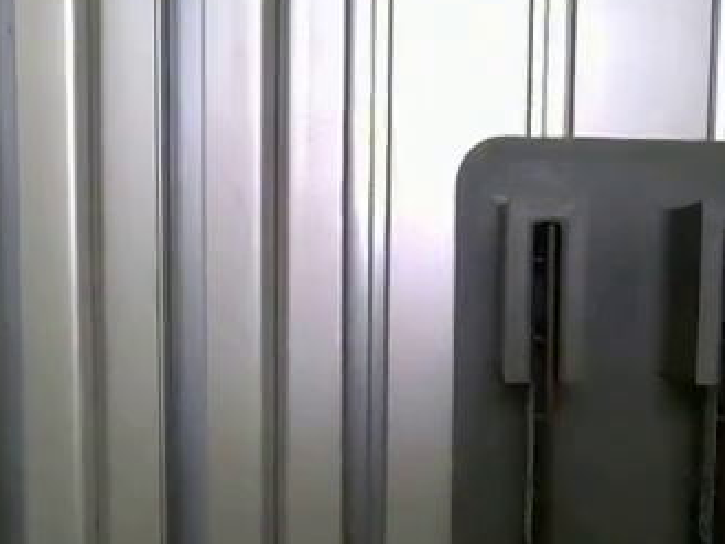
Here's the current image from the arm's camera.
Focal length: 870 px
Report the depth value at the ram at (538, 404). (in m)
Approximately 0.172 m.
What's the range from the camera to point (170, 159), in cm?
19.4 cm.
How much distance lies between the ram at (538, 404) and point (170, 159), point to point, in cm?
Roughly 9.3 cm.
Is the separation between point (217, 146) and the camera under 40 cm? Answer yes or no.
yes
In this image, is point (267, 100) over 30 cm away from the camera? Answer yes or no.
no
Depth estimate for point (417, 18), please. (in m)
It's 0.190 m away.
